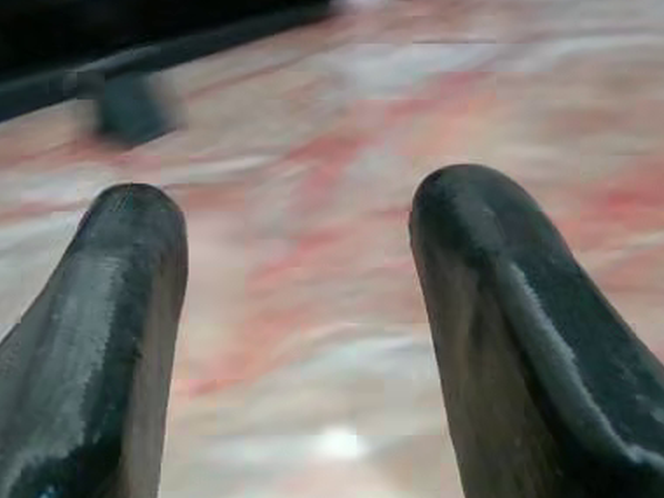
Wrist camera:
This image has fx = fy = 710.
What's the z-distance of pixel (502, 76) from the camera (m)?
0.647 metres
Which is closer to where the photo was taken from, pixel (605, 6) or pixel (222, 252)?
pixel (222, 252)
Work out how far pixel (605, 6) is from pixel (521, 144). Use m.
0.448 metres
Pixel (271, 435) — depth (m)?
0.295 metres
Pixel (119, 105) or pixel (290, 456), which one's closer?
pixel (290, 456)
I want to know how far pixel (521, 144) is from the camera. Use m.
0.503 metres
